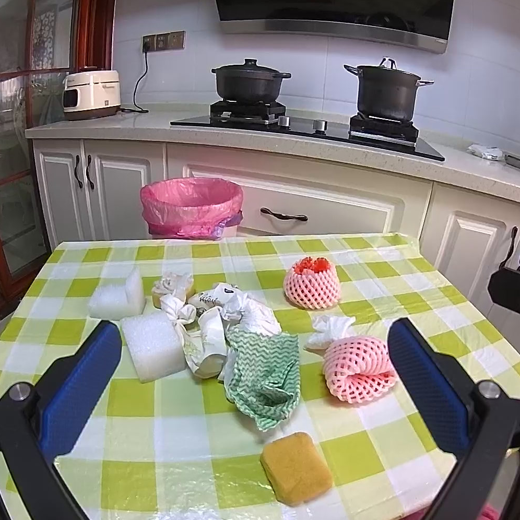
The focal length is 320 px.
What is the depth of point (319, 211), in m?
0.823
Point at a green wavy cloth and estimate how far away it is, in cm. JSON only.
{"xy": [263, 387], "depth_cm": 30.7}
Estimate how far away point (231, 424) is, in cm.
30.2
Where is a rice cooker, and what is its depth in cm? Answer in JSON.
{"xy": [92, 93], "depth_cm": 119.9}
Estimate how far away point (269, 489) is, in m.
0.234
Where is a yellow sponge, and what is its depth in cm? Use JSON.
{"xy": [295, 468], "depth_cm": 23.1}
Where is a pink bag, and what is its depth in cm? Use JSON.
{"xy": [167, 217], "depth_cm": 66.9}
